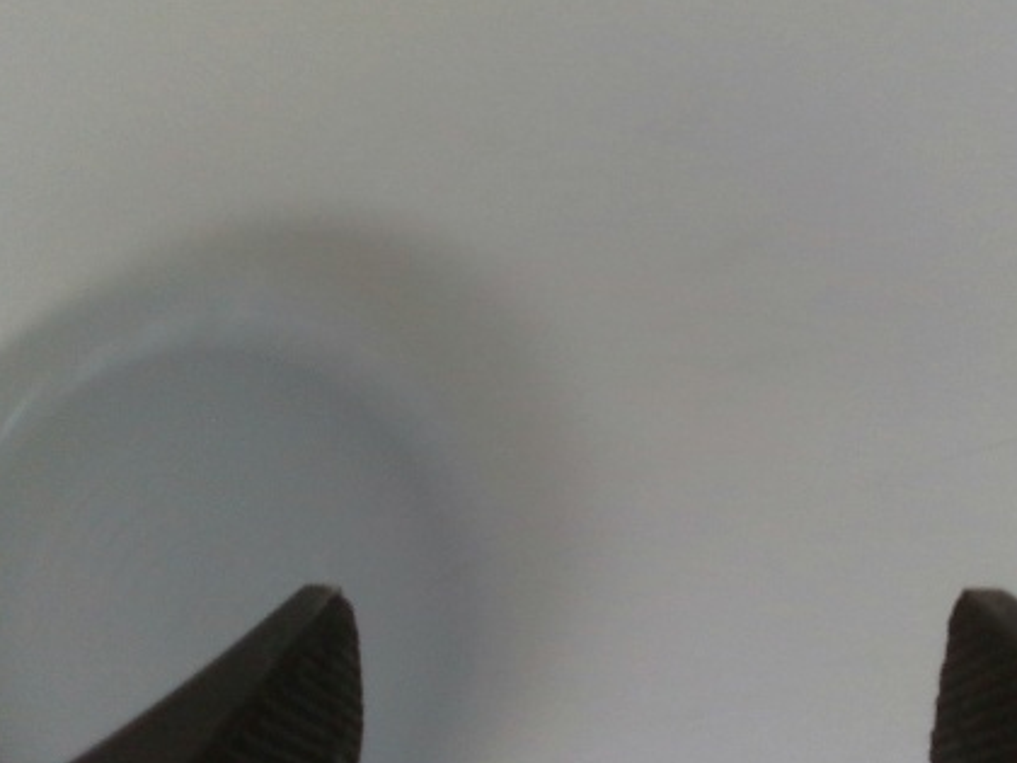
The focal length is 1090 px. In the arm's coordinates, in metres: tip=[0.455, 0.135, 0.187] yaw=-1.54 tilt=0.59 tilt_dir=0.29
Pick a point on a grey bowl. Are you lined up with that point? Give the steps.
Grey bowl: at (161, 546)
Going straight down, the gripper lands at: (728, 646)
Gap right in the picture ≈ -0.158 m
Gap up in the picture ≈ 0.026 m
Picture right, in the arm's axes = (cos(yaw), sin(yaw)) = (cos(-1.54), sin(-1.54)) = (0.031, -1.000)
Picture up, in the arm's axes = (-sin(yaw), cos(yaw)) = (1.000, 0.031)
Move = gap right · picture right + gap up · picture up = -0.158 · (0.031, -1.000) + 0.026 · (1.000, 0.031) = (0.021, 0.159) m
New position = tip + move = (0.455, 0.135) + (0.021, 0.159) = (0.476, 0.294) m
Distance to move = √(0.021² + 0.159²) = 0.160 m
Lined up (within 0.02 m)? 0.160 ≥ 0.02, so no
